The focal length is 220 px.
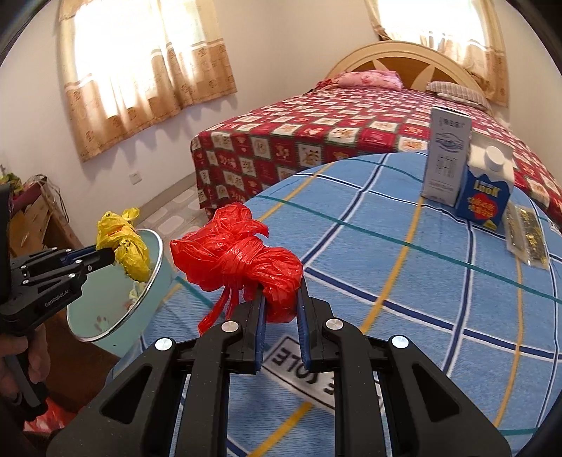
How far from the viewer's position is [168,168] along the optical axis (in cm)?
165.0

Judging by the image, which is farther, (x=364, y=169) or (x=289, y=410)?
(x=364, y=169)

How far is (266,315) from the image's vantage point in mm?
99

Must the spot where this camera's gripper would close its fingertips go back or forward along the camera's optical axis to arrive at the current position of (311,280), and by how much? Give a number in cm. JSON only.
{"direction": "forward", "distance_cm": 5.9}

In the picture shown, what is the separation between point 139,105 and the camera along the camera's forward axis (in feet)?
3.827

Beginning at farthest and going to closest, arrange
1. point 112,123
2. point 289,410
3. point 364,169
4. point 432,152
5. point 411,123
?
point 112,123 → point 411,123 → point 364,169 → point 432,152 → point 289,410

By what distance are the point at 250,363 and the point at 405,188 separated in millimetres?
306

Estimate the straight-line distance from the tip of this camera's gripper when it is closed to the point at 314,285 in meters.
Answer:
0.063

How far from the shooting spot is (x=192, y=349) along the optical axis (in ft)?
0.219

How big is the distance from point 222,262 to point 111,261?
0.150 metres

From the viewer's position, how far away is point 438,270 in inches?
6.48

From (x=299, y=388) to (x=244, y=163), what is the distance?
81.8 cm

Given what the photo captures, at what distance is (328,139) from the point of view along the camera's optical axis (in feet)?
1.787

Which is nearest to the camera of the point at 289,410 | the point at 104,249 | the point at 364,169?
the point at 289,410

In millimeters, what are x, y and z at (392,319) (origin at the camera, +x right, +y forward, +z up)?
(90, 145, -70)

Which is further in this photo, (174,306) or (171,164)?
(171,164)

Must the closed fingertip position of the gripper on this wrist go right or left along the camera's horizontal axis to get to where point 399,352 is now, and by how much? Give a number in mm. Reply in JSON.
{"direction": "right", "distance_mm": 39}

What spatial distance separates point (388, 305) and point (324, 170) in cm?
23.5

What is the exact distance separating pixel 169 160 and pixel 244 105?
3.366ft

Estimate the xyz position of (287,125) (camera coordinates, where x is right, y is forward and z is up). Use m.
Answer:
(0.032, 0.667, 0.353)

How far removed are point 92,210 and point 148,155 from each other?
2.090 feet

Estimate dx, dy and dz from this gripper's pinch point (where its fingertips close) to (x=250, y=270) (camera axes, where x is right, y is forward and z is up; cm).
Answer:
(-1.5, -2.1, 1.6)

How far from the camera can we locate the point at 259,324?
80mm

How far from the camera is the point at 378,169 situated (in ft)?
1.013

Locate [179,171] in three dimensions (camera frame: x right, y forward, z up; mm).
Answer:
(-881, 1746, 530)

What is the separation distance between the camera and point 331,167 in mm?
332
